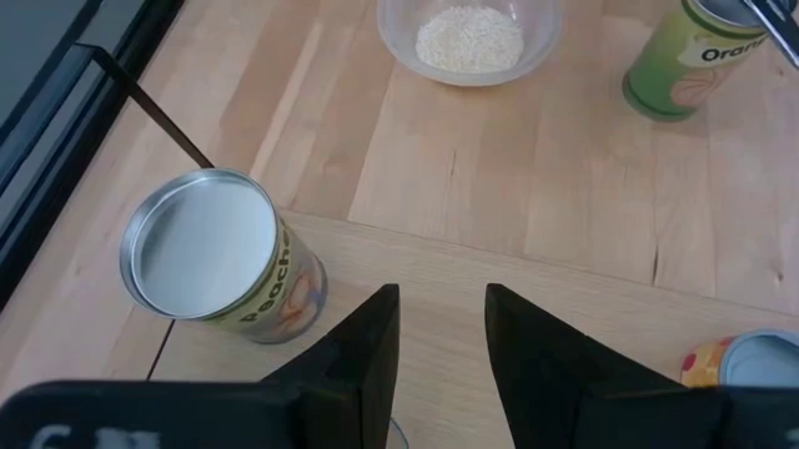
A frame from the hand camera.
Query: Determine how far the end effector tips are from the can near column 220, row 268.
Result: Around 0.106 meters to the can near column 220, row 268.
